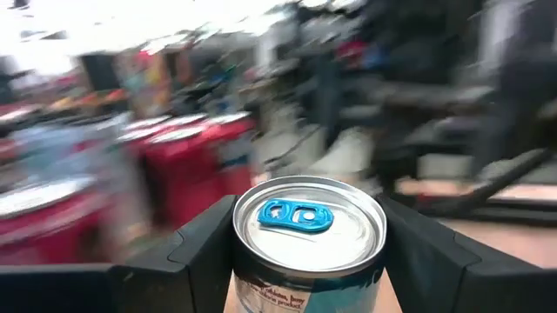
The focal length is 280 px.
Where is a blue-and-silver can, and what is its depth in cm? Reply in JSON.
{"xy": [310, 222], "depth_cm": 9.1}
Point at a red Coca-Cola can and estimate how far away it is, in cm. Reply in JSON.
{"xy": [53, 212], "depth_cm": 16.9}
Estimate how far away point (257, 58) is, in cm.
482.3
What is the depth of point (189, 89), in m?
4.12
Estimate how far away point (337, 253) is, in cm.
7.9
